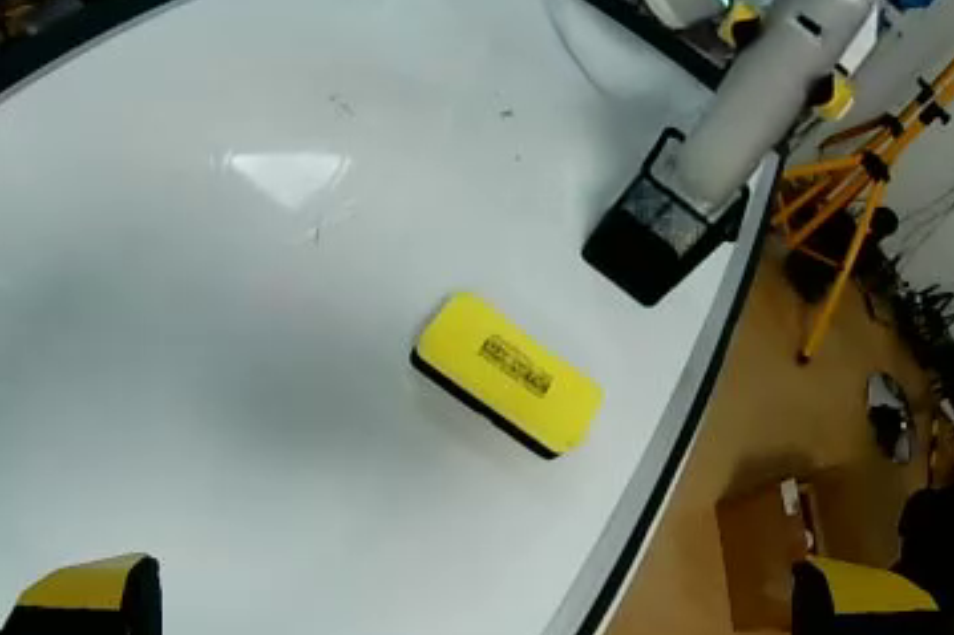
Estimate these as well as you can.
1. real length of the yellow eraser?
about 11.1 cm
